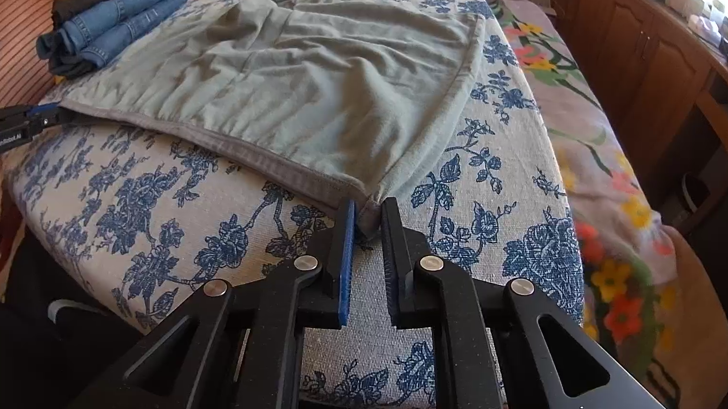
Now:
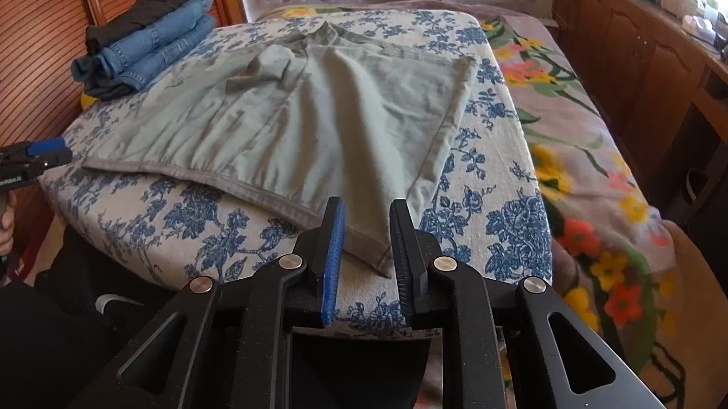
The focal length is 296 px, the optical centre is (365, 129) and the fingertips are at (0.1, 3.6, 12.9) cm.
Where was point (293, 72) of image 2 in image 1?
[276, 23]
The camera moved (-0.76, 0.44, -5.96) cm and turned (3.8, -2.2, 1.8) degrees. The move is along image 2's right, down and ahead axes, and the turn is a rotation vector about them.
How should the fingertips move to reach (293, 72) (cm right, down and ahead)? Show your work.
Same point in image 1: (276, 23)
Lens distortion: too large to triangulate
Depth ≈ 31.6 cm
Right of the camera ≈ -7.9 cm
Down from the camera ≈ -6.3 cm
Offset = (right, down, depth) - fingertips = (-7.9, -6.3, 31.6) - (0.1, 3.6, 12.9) = (-8.0, -9.9, 18.7) cm
Between the fingers? no
